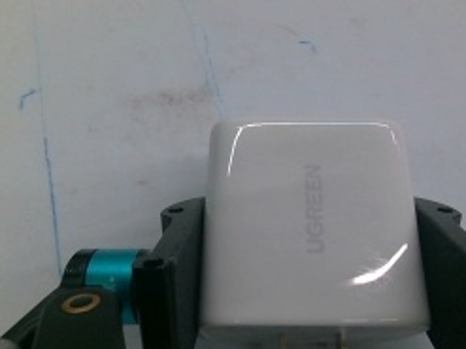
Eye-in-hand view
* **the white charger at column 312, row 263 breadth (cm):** 4
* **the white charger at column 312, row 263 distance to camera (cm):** 8
